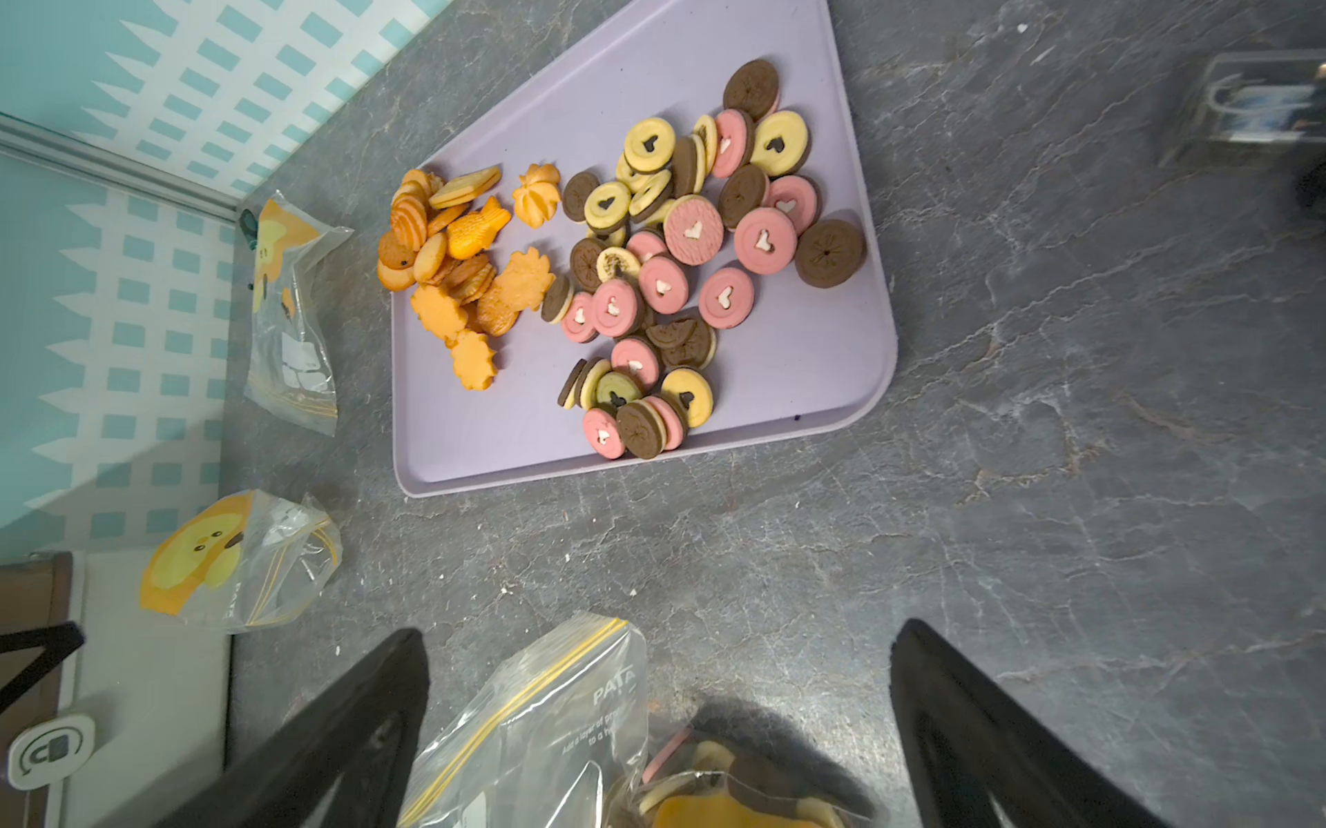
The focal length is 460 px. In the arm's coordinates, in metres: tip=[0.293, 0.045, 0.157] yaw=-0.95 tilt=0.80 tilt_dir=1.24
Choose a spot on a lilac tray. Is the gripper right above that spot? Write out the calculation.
Lilac tray: at (798, 372)
Spot straight below the gripper: (818, 561)
Offset right in the image ≈ -0.004 m
Offset up in the image ≈ 0.085 m
Image right, in the arm's axes = (cos(yaw), sin(yaw)) = (cos(-0.95), sin(-0.95)) = (0.582, -0.813)
Image up, in the arm's axes = (-sin(yaw), cos(yaw)) = (0.813, 0.582)
Move = offset right × image right + offset up × image up = -0.004 × (0.582, -0.813) + 0.085 × (0.813, 0.582) = (0.067, 0.053) m
Target = tip + move = (0.293, 0.045) + (0.067, 0.053) = (0.360, 0.098) m
Length of the move = √(0.067² + 0.053²) = 0.085 m
Lined up (within 0.02 m)? 0.085 ≥ 0.02, so no
